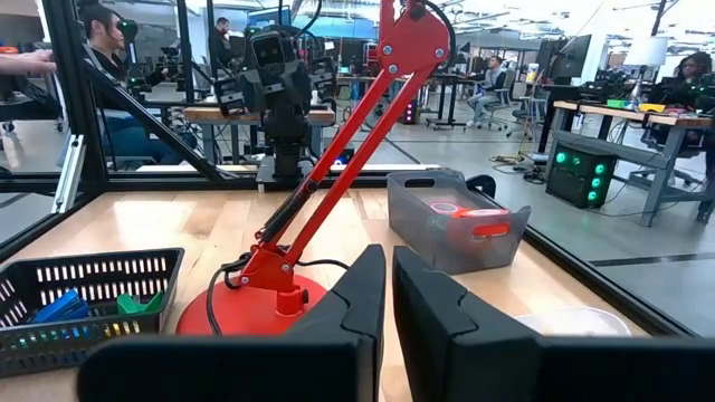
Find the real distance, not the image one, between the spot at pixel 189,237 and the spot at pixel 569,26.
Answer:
472 cm
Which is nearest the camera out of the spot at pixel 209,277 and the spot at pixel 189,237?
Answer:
the spot at pixel 209,277
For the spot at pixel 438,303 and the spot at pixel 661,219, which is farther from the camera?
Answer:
the spot at pixel 661,219
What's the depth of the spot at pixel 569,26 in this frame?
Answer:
395 cm
